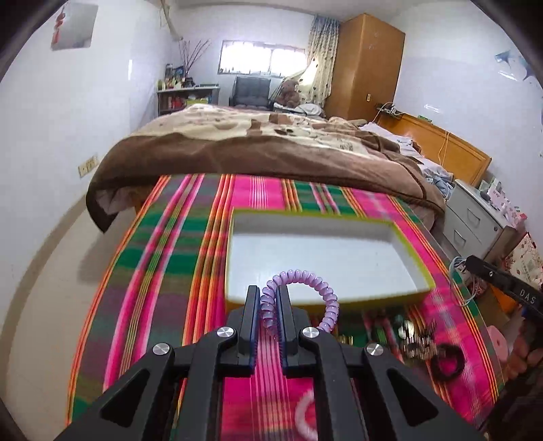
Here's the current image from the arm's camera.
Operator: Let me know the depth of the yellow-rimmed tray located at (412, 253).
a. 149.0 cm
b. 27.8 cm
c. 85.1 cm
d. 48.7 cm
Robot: b
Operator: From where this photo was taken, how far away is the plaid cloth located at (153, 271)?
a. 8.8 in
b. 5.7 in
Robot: a
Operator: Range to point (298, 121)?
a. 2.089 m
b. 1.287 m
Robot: b
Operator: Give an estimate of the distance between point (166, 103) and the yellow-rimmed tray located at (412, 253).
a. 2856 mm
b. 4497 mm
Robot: a
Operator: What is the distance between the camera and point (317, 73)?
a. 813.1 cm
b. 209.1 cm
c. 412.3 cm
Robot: b
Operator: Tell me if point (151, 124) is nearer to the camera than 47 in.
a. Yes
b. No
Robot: a
